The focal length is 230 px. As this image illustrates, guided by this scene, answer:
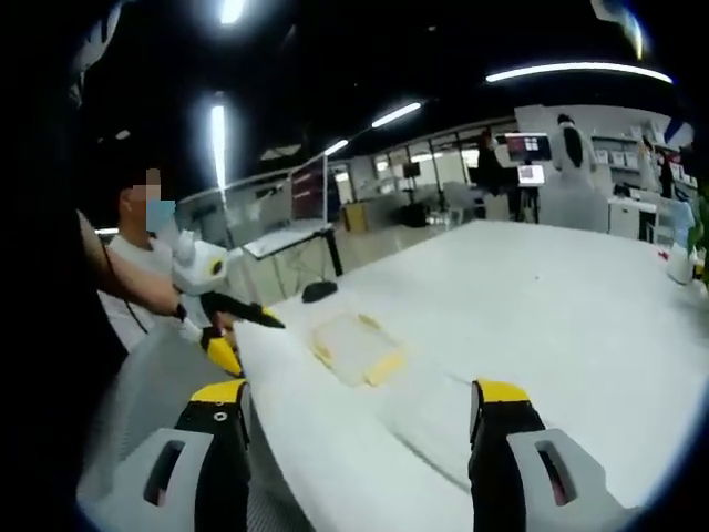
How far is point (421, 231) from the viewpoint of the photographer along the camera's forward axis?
14.040 feet

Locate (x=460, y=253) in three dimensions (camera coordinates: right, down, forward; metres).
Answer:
(0.329, -0.065, 0.705)

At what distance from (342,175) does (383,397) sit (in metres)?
5.627

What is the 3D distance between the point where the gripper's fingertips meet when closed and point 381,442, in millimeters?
145

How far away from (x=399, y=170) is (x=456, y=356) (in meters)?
5.305

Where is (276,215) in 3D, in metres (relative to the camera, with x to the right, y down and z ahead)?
(-1.919, -1.361, 5.171)

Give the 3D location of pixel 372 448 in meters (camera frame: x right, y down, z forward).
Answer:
(0.015, 0.184, 0.197)

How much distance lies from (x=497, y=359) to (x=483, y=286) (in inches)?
9.32

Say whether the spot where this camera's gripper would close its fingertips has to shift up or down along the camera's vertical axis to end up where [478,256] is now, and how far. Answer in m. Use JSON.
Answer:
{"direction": "up", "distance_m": 0.107}

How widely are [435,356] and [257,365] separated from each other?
0.298m

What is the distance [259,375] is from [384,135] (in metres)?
5.647

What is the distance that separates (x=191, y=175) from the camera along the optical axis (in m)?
3.616

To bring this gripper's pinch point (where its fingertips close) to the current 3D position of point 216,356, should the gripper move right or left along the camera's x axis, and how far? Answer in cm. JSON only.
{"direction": "left", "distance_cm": 17.9}

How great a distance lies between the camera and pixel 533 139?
221.6cm

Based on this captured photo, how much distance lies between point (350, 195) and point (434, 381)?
551.1 cm

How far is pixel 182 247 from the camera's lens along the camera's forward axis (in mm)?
244

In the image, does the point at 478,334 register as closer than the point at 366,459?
No

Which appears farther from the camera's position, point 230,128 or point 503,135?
point 230,128

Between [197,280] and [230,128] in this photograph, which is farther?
[230,128]

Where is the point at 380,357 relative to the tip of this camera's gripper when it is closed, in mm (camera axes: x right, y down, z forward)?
(22, 71, 209)

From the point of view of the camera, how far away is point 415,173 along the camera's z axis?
4601 mm

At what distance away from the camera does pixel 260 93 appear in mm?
2222

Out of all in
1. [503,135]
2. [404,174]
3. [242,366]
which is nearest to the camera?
[242,366]

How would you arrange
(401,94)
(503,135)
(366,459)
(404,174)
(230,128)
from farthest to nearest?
(404,174) → (401,94) → (230,128) → (503,135) → (366,459)

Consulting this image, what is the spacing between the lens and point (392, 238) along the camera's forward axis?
4.182m

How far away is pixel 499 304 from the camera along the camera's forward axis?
15.36 inches

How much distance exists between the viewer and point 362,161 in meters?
5.154
